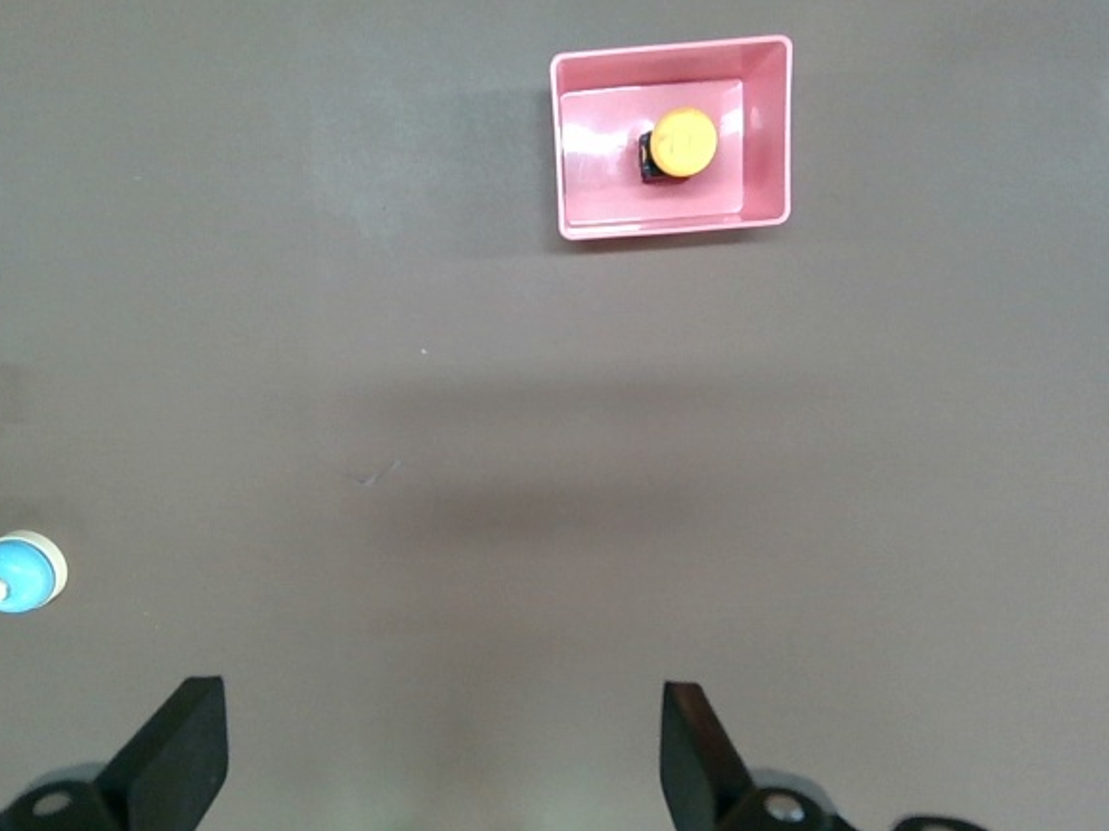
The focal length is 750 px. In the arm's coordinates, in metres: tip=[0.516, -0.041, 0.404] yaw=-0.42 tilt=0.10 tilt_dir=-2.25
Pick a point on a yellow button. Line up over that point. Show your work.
Yellow button: pixel (684, 135)
Where the gripper would land: (494, 394)
Gap right in the image ≈ 0.117 m
Gap up in the image ≈ 0.170 m
Image right, in the arm's axes = (cos(yaw), sin(yaw)) = (cos(-0.42), sin(-0.42)) = (0.913, -0.408)
Image up, in the arm's axes = (-sin(yaw), cos(yaw)) = (0.408, 0.913)
Move = gap right × image right + gap up × image up = 0.117 × (0.913, -0.408) + 0.170 × (0.408, 0.913) = (0.176, 0.107) m
Goal = tip + move = (0.516, -0.041) + (0.176, 0.107) = (0.692, 0.066) m
Length of the move = √(0.176² + 0.107²) = 0.206 m
Lined up before the move (within 0.02 m)? 0.206 ≥ 0.02, so no
